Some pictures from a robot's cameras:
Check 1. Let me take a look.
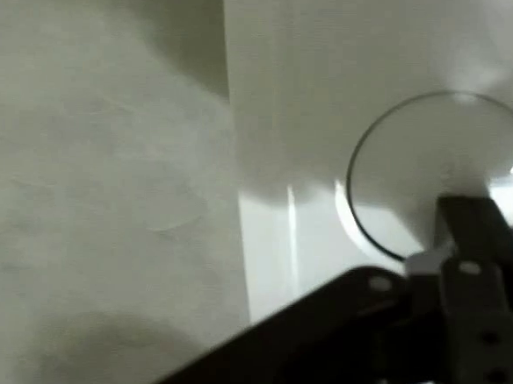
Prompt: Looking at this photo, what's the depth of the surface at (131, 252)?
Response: ~38.1 centimetres

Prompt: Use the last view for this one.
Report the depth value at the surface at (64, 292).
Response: ~39.9 centimetres

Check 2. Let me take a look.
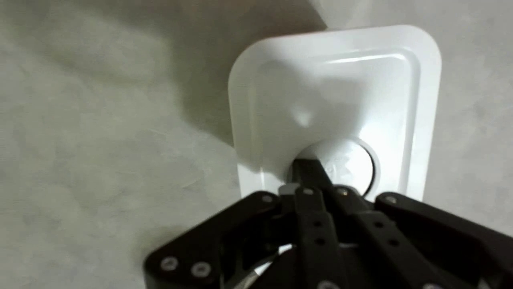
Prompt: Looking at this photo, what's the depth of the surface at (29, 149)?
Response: ~34.3 centimetres

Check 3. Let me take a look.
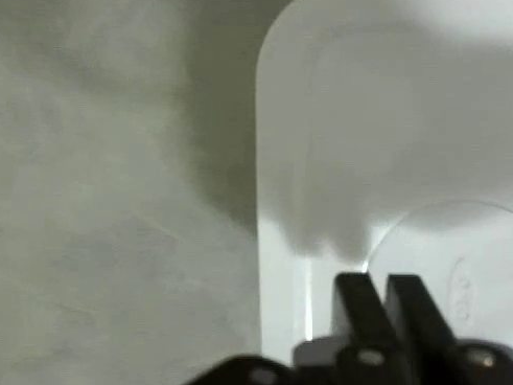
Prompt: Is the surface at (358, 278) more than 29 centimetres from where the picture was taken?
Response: no

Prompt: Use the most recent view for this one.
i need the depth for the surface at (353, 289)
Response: ~15.6 centimetres

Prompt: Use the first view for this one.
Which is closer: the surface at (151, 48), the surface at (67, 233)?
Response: the surface at (151, 48)

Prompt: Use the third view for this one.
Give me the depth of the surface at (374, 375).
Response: ~12.0 centimetres

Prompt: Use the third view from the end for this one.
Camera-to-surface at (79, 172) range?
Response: ~36.2 centimetres

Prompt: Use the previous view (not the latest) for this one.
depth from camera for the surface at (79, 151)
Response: ~34.4 centimetres

